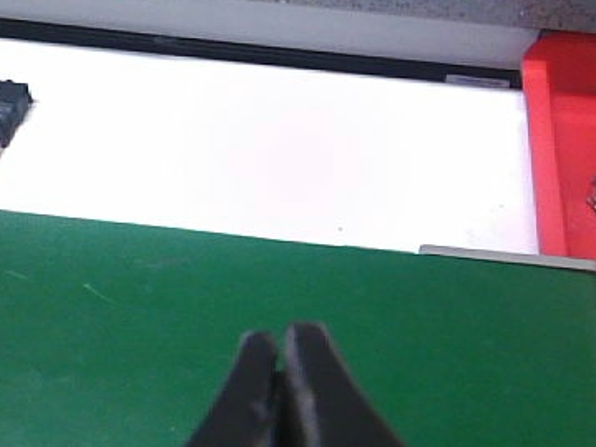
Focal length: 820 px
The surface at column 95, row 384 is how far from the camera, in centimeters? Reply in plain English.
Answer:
Relative to the camera, the surface at column 95, row 384 sits at a depth of 30.5 centimeters.
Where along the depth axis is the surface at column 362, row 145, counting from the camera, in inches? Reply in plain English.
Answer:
The estimated depth of the surface at column 362, row 145 from the camera is 18.4 inches.
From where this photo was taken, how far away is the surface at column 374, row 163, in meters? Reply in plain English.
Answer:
The surface at column 374, row 163 is at a depth of 0.460 meters.
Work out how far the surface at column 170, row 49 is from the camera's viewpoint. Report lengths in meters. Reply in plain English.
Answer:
The camera sees the surface at column 170, row 49 at a depth of 0.507 meters.
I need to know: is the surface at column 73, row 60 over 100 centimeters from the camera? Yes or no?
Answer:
No
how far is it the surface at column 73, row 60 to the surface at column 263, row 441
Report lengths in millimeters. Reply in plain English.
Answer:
The estimated distance from the surface at column 263, row 441 to the surface at column 73, row 60 is 452 millimeters.
